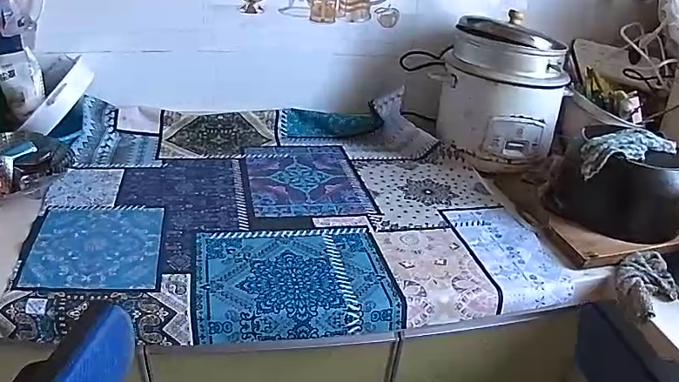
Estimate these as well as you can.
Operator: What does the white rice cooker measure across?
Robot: Approximately 236 mm.
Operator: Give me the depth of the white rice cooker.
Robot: Approximately 929 mm.
